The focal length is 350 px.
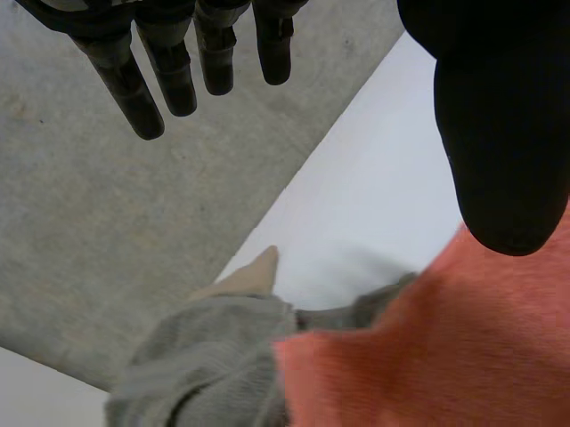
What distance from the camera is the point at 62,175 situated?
545 millimetres

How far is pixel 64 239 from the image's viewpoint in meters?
0.562

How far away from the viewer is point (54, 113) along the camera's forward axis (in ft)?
1.733

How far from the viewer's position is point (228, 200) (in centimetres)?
64.4

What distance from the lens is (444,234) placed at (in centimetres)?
28.5

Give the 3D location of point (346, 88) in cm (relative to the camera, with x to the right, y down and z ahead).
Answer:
(11.9, -25.3, 68.9)

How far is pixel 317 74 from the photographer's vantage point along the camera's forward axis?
66.4cm

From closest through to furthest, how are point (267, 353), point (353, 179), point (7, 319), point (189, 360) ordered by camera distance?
1. point (267, 353)
2. point (189, 360)
3. point (353, 179)
4. point (7, 319)

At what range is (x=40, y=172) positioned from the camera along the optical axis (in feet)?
1.754

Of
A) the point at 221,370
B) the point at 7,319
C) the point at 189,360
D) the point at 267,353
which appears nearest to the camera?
the point at 267,353

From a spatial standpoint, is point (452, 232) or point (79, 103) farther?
point (79, 103)

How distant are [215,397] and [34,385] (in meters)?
0.472

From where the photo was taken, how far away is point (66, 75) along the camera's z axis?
20.69 inches

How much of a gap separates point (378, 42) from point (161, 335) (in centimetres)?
65.9

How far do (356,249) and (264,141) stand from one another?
0.352 m

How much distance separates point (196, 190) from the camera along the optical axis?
621 millimetres

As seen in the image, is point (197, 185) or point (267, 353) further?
point (197, 185)

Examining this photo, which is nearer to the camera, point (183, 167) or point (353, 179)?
point (353, 179)

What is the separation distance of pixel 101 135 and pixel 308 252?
38.4cm

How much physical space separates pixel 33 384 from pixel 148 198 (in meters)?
0.329

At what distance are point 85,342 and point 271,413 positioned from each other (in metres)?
0.526

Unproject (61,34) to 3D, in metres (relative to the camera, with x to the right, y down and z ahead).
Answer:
(-0.334, -0.272, 0.516)

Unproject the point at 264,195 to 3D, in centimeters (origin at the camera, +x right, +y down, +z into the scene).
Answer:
(-4.1, -4.0, 66.5)
